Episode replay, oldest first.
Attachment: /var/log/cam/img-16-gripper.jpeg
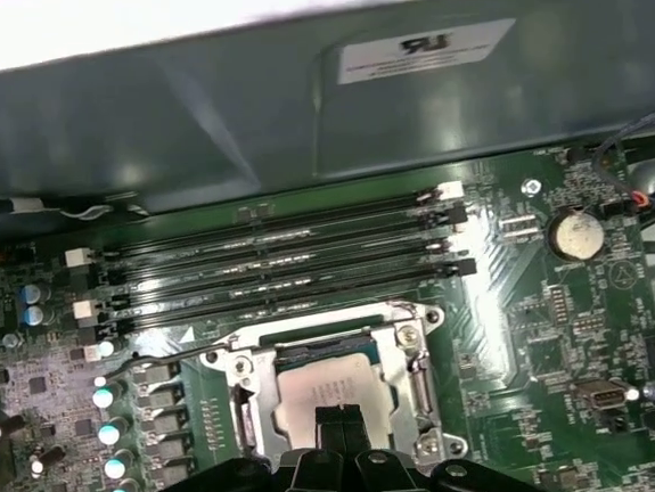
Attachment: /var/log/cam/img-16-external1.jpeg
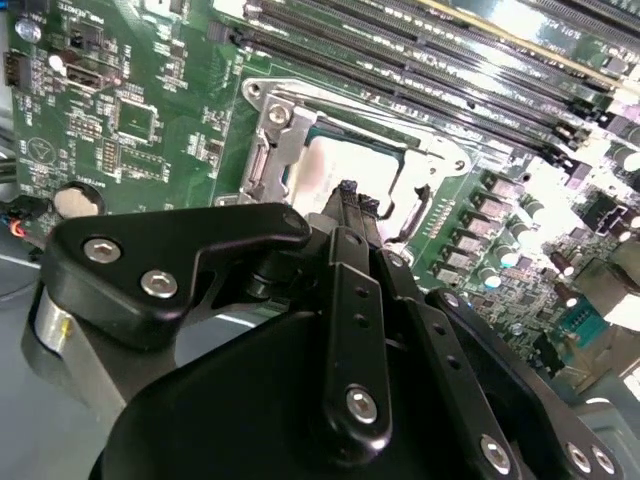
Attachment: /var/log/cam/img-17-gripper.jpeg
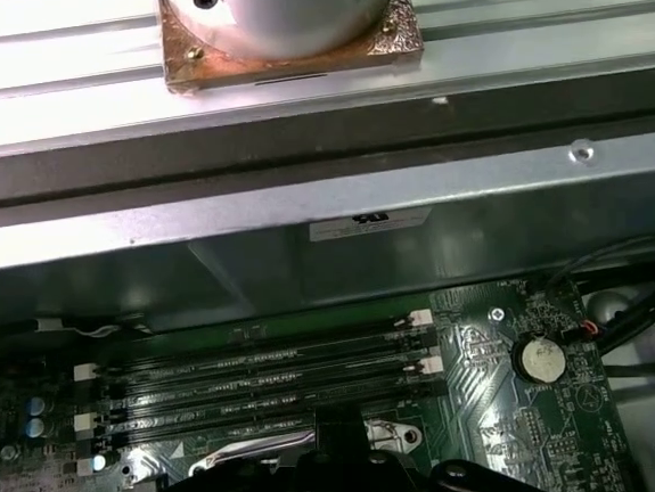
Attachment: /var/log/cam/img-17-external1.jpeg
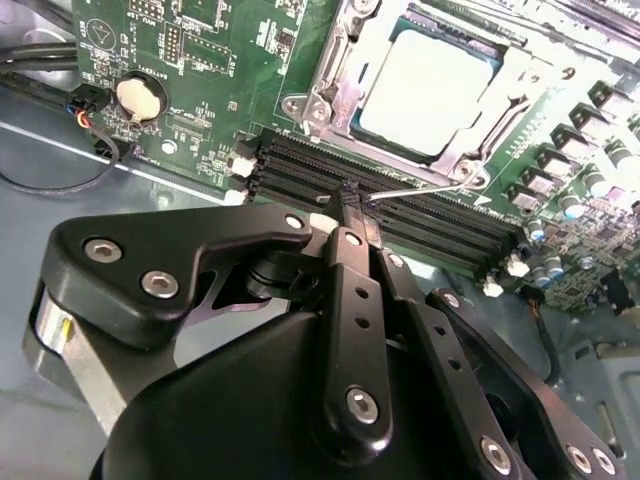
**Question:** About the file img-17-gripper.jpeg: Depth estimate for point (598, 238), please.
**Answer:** 17.6 cm

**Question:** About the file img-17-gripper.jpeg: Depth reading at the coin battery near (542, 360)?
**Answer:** 20.7 cm

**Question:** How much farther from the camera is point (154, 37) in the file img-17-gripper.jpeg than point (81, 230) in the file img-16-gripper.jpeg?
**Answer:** 9.6 cm

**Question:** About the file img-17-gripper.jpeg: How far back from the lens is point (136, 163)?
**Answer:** 7.1 cm

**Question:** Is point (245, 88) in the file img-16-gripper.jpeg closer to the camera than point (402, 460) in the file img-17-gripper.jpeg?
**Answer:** yep

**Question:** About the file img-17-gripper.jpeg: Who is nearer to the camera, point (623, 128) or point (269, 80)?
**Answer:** point (623, 128)

